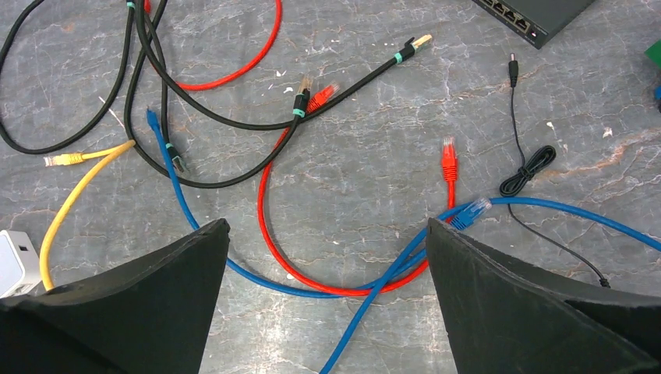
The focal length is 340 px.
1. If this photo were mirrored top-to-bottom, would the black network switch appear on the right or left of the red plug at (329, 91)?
Right.
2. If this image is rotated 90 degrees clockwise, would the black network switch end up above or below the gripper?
Below.
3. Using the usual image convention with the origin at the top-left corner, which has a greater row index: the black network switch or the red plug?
The red plug.
